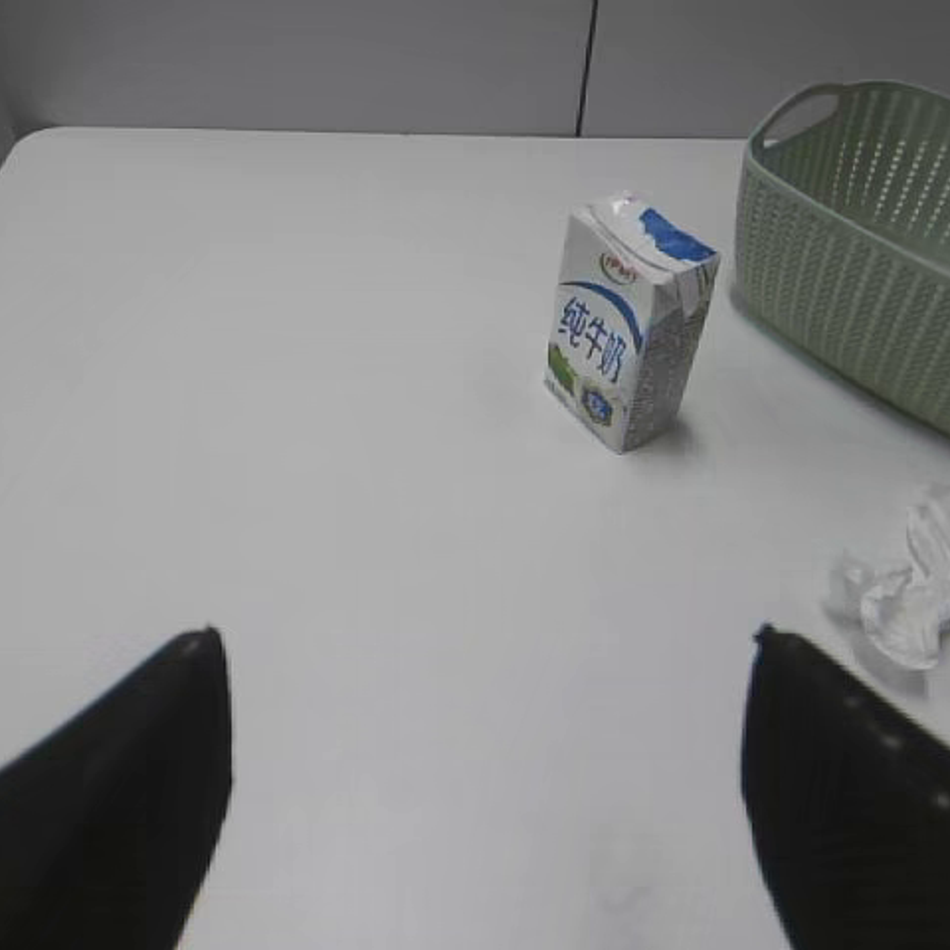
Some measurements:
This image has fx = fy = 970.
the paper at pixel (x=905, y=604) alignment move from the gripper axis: 18.5 cm to the right, 13.9 cm down
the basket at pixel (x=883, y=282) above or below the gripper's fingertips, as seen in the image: Above
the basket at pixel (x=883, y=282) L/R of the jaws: Right
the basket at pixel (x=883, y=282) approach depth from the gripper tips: 37.0 cm
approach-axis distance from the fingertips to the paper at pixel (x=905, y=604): 27.2 cm
